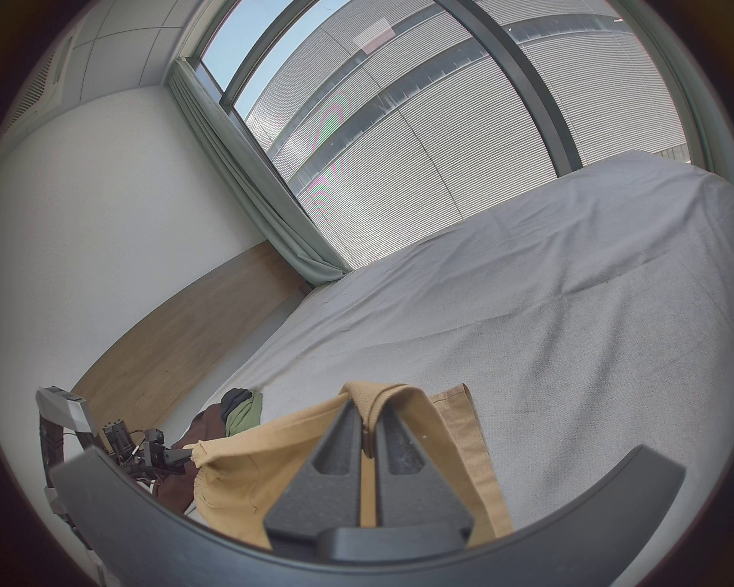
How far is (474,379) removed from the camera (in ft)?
0.677

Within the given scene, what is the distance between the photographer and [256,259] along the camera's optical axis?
3.737ft

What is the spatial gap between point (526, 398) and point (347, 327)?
1.459 feet

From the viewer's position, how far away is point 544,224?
36.6 centimetres

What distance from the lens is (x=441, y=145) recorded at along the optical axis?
76.1 centimetres

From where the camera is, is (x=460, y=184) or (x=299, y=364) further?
(x=460, y=184)

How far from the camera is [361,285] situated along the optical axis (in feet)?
2.685

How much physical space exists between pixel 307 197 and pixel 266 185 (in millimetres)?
258

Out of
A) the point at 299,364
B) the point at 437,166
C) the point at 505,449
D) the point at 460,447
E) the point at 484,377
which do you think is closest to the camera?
the point at 505,449

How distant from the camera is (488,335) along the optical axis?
246 millimetres

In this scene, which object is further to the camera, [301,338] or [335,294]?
[335,294]

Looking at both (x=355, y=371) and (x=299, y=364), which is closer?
(x=355, y=371)

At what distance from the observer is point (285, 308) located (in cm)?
118.2

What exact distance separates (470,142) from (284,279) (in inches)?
50.93

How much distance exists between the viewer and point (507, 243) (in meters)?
0.408

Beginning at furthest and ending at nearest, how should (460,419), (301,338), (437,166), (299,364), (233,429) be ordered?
(437,166), (301,338), (299,364), (233,429), (460,419)

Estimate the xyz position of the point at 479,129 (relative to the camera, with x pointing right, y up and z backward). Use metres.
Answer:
(0.514, 0.746, -0.659)

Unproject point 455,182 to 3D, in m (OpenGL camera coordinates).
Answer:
(0.426, 0.537, -0.828)

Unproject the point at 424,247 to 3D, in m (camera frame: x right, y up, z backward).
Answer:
(0.235, 0.189, -0.770)

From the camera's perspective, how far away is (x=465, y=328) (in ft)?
0.937

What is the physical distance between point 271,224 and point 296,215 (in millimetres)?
172

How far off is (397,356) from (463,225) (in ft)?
2.111

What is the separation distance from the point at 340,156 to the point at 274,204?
0.471m
